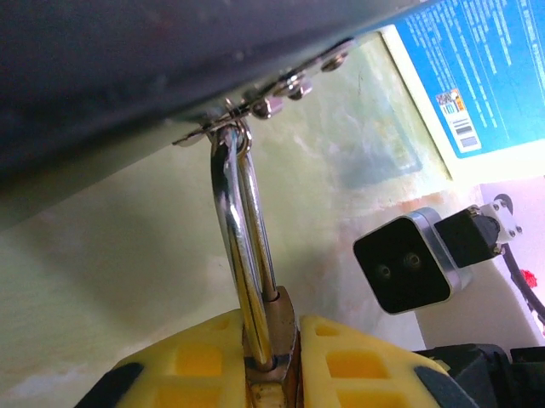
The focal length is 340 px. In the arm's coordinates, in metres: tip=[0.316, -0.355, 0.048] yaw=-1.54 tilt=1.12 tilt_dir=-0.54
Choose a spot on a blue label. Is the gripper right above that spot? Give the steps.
Blue label: at (475, 50)
Going straight down, the gripper lands at: (203, 310)
Gap right in the picture ≈ 0.203 m
Gap up in the picture ≈ 0.218 m
Picture right, in the arm's axes = (cos(yaw), sin(yaw)) = (cos(-1.54), sin(-1.54)) = (0.031, -1.000)
Picture up, in the arm's axes = (-sin(yaw), cos(yaw)) = (1.000, 0.031)
Move = gap right × picture right + gap up × picture up = 0.203 × (0.031, -1.000) + 0.218 × (1.000, 0.031) = (0.224, -0.196) m
New position = tip + move = (0.316, -0.355) + (0.224, -0.196) = (0.540, -0.551) m
Length of the move = √(0.224² + (-0.196)²) = 0.298 m
Lined up (within 0.02 m)? 0.298 ≥ 0.02, so no
